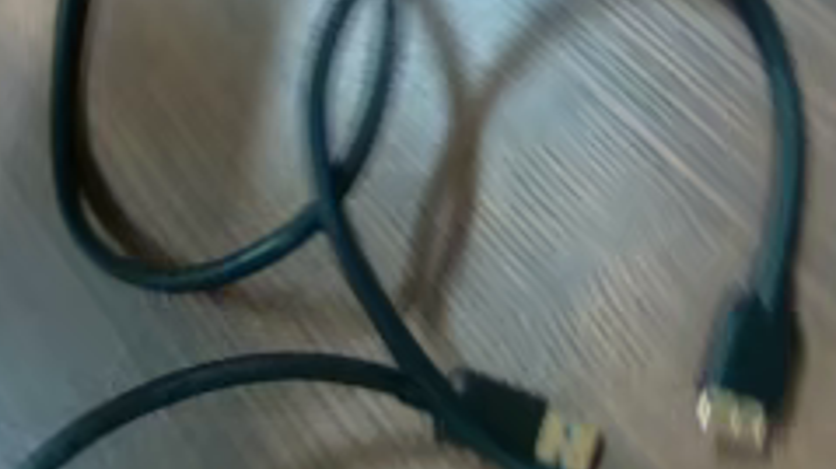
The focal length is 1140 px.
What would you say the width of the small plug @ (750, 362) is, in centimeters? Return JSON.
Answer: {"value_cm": 1.6}
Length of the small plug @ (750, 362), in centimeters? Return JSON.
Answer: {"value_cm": 2.9}
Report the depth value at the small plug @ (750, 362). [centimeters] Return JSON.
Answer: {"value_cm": 21.8}
